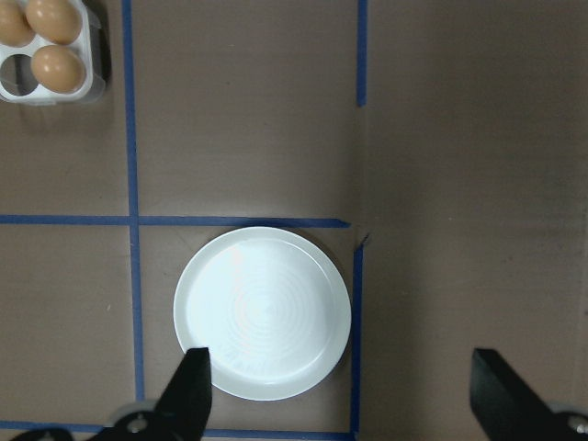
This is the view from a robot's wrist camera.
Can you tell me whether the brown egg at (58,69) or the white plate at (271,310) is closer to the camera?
The brown egg.
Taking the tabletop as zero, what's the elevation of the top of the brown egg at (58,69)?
5.8 cm.
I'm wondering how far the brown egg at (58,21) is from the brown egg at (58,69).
4.3 cm.
